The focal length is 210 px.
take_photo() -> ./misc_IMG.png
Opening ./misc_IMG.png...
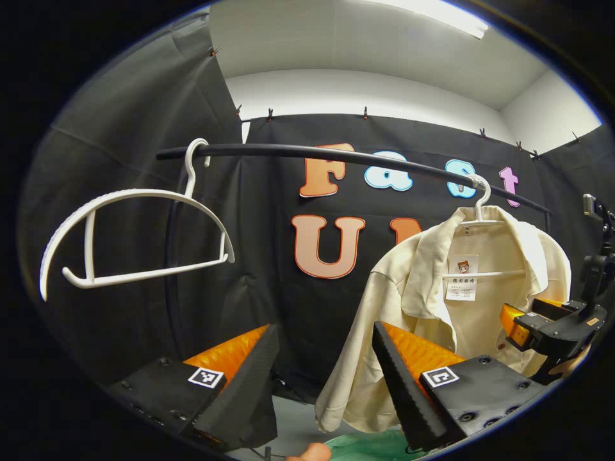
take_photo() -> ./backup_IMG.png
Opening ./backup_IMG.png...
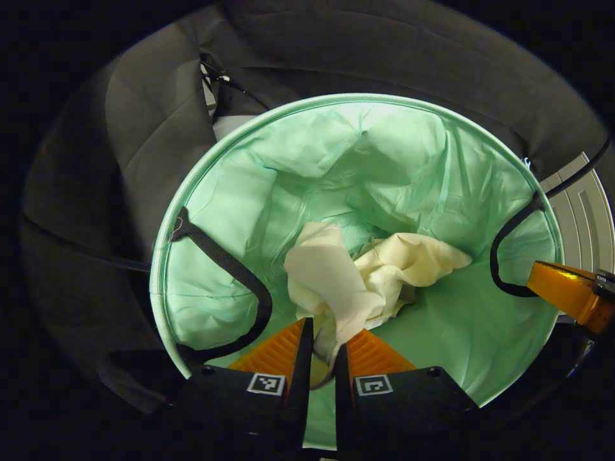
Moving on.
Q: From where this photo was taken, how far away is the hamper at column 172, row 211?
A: Depth: 11.9 cm.
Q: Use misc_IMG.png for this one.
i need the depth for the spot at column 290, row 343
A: Looks like 92.2 cm.
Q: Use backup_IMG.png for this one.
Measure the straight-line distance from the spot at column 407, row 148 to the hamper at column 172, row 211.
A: 23.0 cm
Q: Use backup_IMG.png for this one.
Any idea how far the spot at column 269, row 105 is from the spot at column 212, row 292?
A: My estimate is 88.0 cm.
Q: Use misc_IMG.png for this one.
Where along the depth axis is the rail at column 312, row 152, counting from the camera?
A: The depth is 23.8 cm.
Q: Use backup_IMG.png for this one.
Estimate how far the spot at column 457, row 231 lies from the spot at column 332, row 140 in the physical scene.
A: Just about 22.1 cm.
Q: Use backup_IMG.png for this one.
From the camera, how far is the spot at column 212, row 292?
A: It's roughly 14.1 cm from the lens.
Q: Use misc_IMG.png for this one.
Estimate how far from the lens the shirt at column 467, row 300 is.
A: Somewhere near 23.2 cm.
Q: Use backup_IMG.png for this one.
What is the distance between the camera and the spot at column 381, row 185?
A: Around 27.6 cm.
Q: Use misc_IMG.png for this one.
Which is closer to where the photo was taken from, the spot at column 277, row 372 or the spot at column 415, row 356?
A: The spot at column 415, row 356 is nearer the lens.
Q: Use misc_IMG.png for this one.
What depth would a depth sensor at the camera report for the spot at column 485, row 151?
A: Somewhere near 76.3 cm.
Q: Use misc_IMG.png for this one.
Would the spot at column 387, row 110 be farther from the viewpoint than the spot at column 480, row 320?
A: Yes
